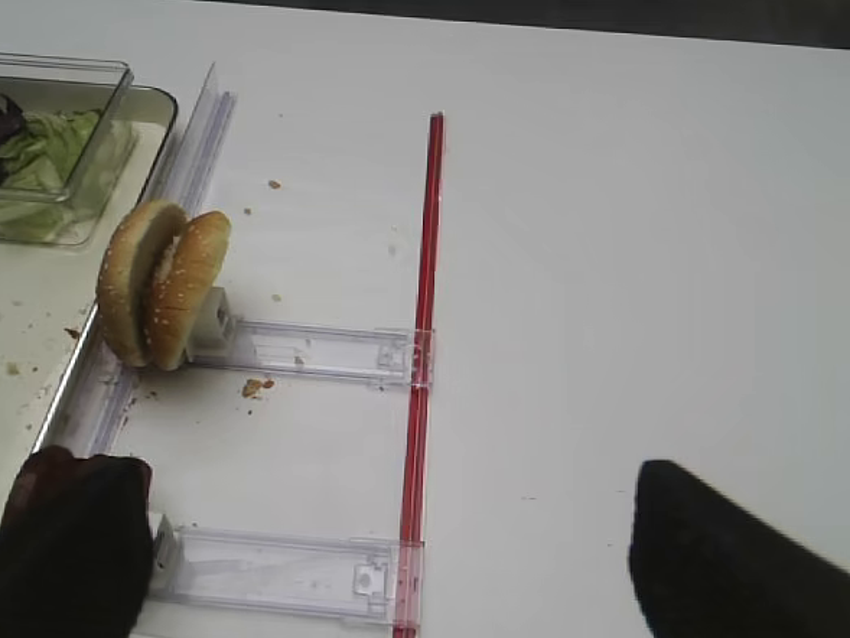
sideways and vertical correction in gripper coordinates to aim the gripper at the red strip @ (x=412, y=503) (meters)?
Right 0.01 m, down 0.14 m
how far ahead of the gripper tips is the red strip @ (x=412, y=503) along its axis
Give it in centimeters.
20 cm
